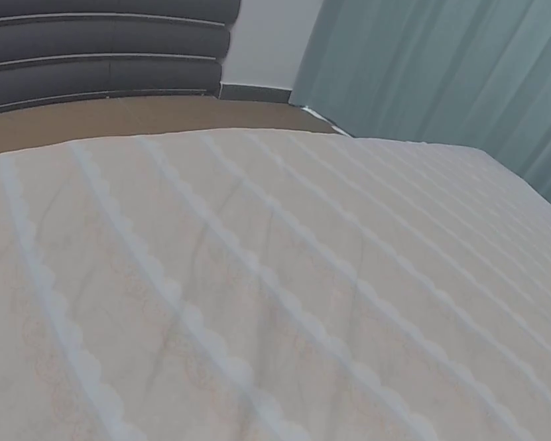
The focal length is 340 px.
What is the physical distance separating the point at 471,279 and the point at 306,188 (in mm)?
234

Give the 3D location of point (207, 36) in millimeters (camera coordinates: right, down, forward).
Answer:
(-372, -945, 1772)

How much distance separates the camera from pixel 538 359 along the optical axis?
0.28 metres

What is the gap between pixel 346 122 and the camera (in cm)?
197.7

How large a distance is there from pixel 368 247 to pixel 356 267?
45 millimetres

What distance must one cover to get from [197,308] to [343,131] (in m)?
1.91

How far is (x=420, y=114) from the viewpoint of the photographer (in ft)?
5.27

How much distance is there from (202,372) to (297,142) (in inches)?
16.85

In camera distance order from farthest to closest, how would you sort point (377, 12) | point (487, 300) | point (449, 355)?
1. point (377, 12)
2. point (487, 300)
3. point (449, 355)

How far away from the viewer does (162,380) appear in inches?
7.52

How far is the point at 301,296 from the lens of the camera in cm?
27.8

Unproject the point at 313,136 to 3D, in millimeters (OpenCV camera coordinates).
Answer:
(62, -146, 610)

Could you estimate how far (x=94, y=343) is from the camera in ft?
0.66

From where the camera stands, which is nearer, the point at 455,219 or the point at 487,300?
the point at 487,300

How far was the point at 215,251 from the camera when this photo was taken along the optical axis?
29.9 cm

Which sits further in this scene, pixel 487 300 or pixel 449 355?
pixel 487 300

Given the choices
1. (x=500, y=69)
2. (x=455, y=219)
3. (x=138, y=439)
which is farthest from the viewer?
(x=500, y=69)

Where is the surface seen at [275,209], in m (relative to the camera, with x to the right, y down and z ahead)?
(0.000, -0.012, 0.378)

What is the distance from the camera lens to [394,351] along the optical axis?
24.9 centimetres

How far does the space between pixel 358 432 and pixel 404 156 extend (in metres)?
0.61

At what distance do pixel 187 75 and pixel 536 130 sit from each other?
1.66m

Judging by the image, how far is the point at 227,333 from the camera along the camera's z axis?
0.758 ft

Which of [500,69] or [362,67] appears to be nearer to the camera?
[500,69]
